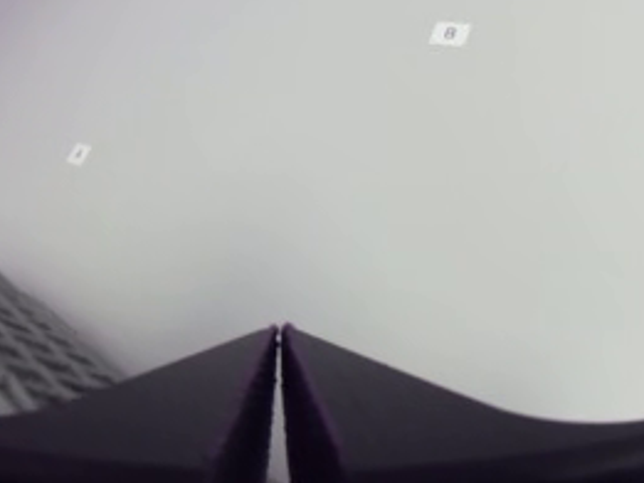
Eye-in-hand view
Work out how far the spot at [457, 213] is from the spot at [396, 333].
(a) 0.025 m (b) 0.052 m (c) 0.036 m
(b)
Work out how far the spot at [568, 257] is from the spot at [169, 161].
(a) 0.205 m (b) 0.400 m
(a)
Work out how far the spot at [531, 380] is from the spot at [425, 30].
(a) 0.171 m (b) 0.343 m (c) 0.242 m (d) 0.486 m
(a)
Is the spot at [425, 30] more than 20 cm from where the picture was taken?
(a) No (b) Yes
(b)
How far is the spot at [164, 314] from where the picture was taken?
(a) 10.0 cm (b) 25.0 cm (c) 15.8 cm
(b)
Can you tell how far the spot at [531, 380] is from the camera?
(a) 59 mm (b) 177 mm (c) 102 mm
(b)
